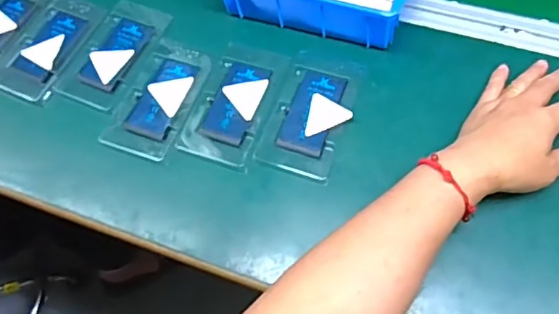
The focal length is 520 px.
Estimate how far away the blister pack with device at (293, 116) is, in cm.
50.2
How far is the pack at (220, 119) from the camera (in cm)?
51.8
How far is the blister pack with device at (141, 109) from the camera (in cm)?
52.8
